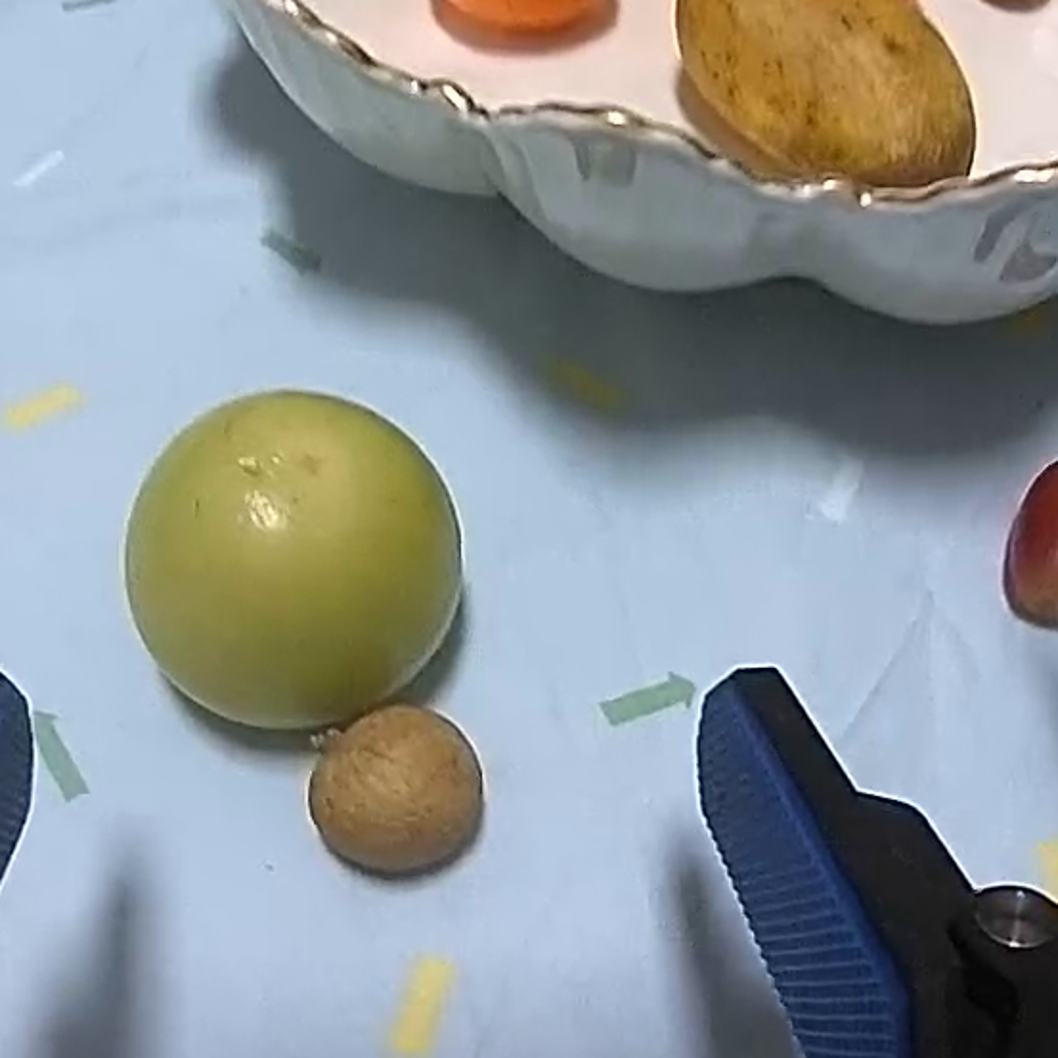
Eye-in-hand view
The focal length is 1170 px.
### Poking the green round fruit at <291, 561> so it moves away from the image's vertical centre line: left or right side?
right

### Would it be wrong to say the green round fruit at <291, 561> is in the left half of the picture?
no

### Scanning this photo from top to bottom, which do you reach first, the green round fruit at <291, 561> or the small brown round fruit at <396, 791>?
the green round fruit

